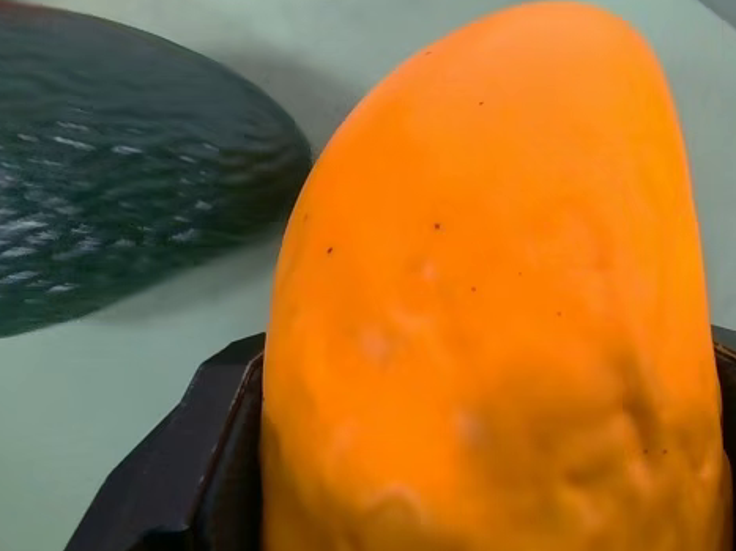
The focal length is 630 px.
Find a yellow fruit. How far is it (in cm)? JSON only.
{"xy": [484, 315], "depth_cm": 6.1}
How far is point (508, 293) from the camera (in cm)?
6.1
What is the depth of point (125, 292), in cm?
10.5
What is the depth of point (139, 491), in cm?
6.1
